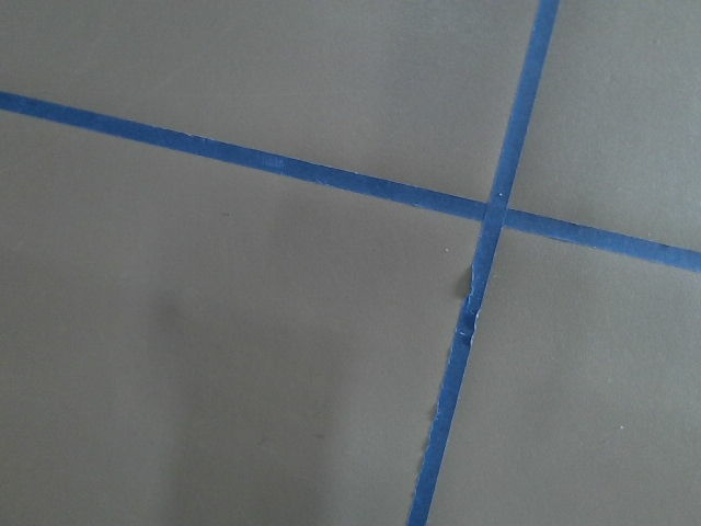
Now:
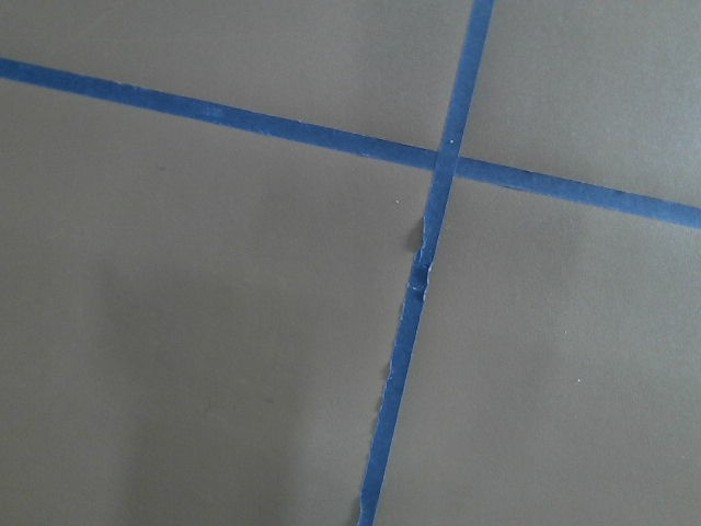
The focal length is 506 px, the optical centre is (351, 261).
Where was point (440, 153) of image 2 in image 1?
[490, 205]
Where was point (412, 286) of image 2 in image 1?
[460, 331]
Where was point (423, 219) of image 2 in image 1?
[471, 267]
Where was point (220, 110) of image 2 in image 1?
[282, 161]
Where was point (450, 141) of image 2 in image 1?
[499, 194]
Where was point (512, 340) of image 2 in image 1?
[556, 386]
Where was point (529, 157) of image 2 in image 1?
[576, 210]
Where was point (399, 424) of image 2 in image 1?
[444, 464]
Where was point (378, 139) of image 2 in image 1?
[430, 191]
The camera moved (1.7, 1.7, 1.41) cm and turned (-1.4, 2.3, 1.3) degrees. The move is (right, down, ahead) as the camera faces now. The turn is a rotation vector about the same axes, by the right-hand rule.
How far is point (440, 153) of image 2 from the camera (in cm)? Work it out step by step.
In image 1: (490, 205)
Lens distortion: small
With the camera's turn undone = (490, 205) rotated by (1.4, -2.3, -1.3) degrees = (467, 190)
Disparity in y = 190 - 153 = 37 px
Pixels from centre = 190 - 261 = -71 px
Depth = (focal length * move down - pixels from centre * move ahead) / disparity = (506 * 1.7 - (-71) * 1.41) / 37 = (860.2 - (-100.11)) / 37 = 960.31 / 37 = 26.0 cm
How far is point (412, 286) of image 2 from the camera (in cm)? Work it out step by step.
In image 1: (460, 331)
Lens distortion: small
With the camera's turn undone = (460, 331) rotated by (1.4, -2.3, -1.3) degrees = (440, 316)
Disparity in y = 316 - 286 = 30 px
Pixels from centre = 316 - 261 = 55 px
Depth = (focal length * move down - pixels from centre * move ahead) / disparity = (506 * 1.7 - 55 * 1.41) / 30 = (860.2 - 77.55) / 30 = 782.65 / 30 = 26.1 cm
